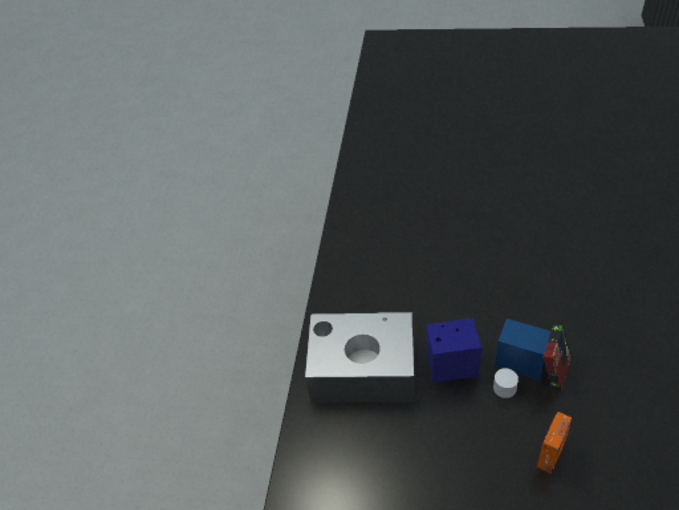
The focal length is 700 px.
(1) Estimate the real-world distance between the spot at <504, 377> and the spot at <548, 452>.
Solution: 5 inches
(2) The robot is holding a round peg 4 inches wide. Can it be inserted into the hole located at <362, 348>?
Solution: nope
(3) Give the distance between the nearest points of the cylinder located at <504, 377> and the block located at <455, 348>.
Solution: 1 inch
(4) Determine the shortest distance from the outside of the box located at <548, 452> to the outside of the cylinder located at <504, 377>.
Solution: 3 inches
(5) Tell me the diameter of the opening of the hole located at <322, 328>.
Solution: 1 inch
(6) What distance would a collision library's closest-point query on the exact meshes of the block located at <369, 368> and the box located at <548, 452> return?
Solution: 7 inches
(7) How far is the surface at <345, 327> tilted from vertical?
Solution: 90°
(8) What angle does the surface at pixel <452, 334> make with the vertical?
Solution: 89°
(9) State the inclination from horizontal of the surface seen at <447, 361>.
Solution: 90°
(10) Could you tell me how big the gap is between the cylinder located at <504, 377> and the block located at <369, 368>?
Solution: 4 inches
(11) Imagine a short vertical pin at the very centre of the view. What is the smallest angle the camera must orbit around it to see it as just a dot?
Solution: 44°
